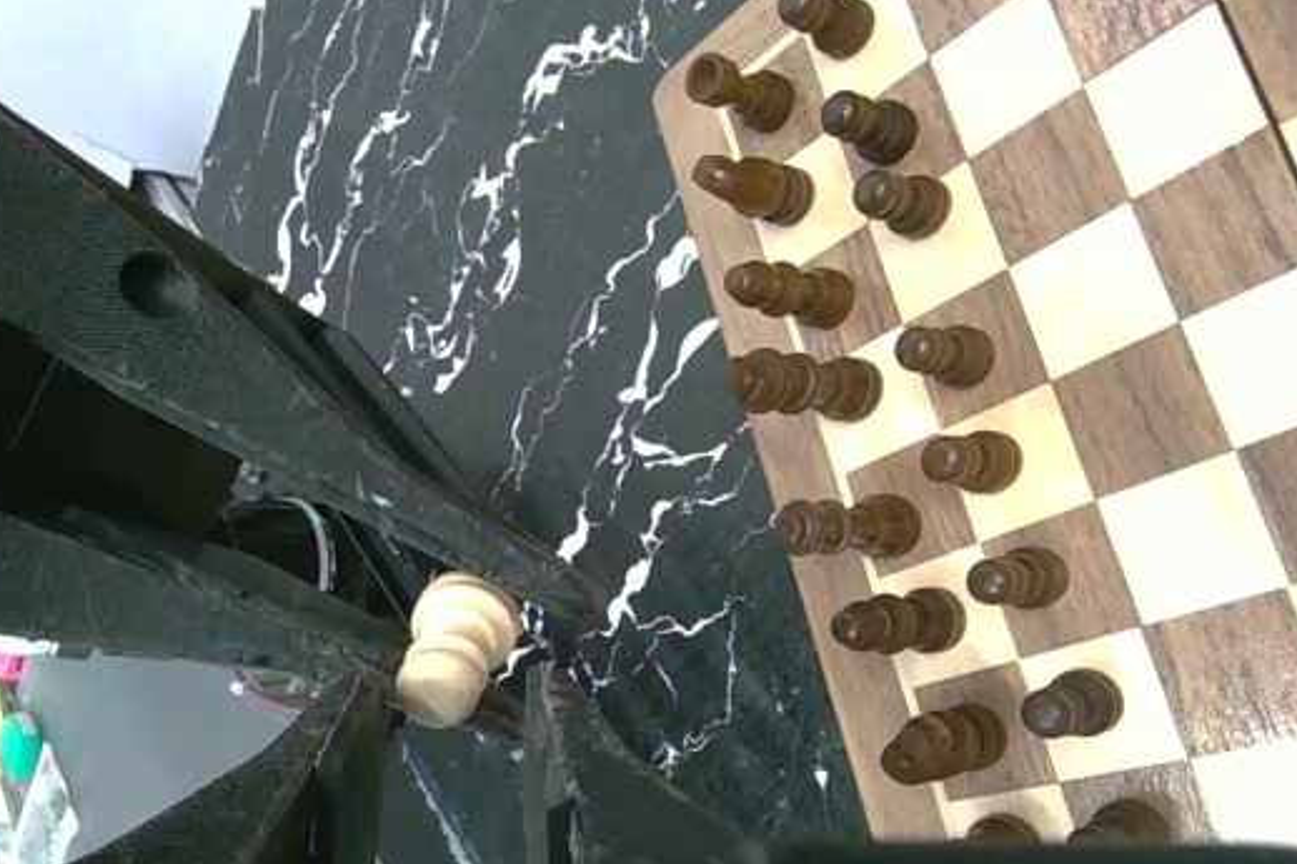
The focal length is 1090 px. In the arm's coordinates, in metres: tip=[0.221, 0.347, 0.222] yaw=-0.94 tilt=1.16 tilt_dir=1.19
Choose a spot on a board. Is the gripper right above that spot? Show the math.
Board: pixel (1243, 251)
Spot straight below the gripper: (447, 690)
Error right in the picture ≈ 0.049 m
Error up in the picture ≈ 0.083 m
Picture right, in the arm's axes = (cos(yaw), sin(yaw)) = (cos(-0.94), sin(-0.94)) = (0.590, -0.808)
Picture up, in the arm's axes = (-sin(yaw), cos(yaw)) = (0.808, 0.590)
Move = error right × picture right + error up × picture up = 0.049 × (0.590, -0.808) + 0.083 × (0.808, 0.590) = (0.096, 0.009) m
Goal = tip + move = (0.221, 0.347) + (0.096, 0.009) = (0.317, 0.356) m
Length of the move = √(0.096² + 0.009²) = 0.096 m
Lined up (within 0.02 m)? 0.096 ≥ 0.02, so no
